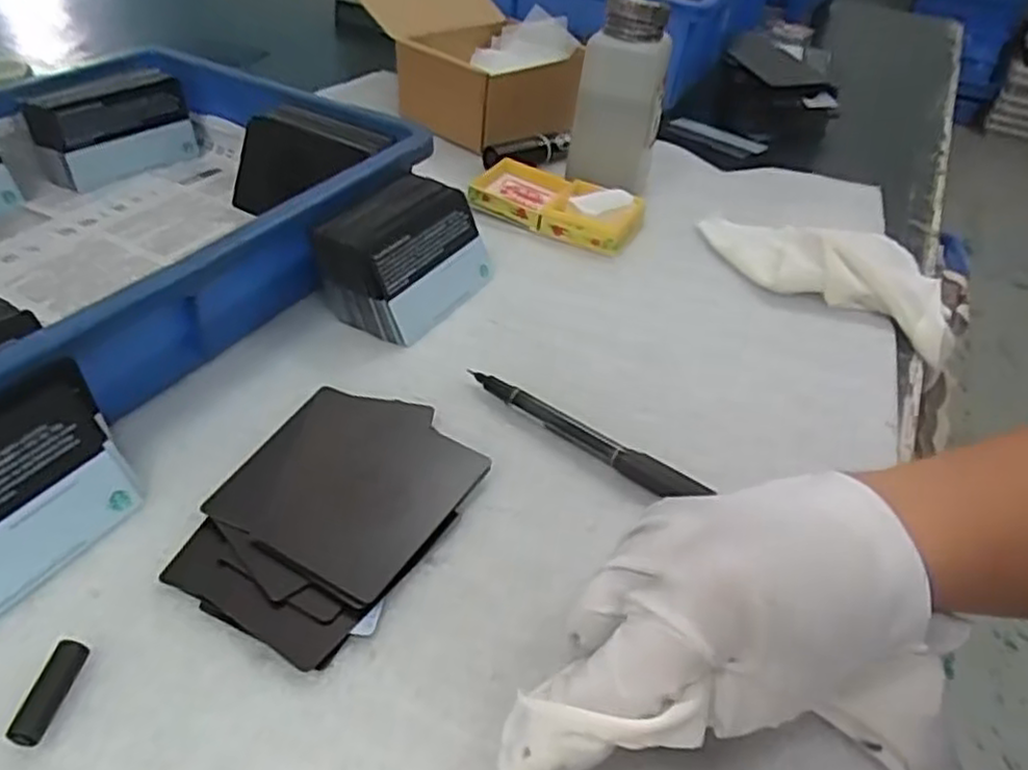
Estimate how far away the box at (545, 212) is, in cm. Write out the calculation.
Edge pixels: (471, 181), (638, 230)
Real span ≈ 11.8 cm
Span in pixels = sqrt((638 - 471)^2 + (230 - 181)^2) = 174 px
Focal length ≈ 750 px
Depth = focal length * real span / span in pixels = 750 * 11.8 / 174 = 50.9 cm
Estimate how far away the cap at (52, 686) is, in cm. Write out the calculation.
Edge pixels: (77, 641), (18, 745)
Real span ≈ 3.8 cm
Span in pixels = sqrt((77 - 18)^2 + (745 - 641)^2) = 120 px
Depth = focal length * real span / span in pixels = 750 * 3.8 / 120 = 23.8 cm
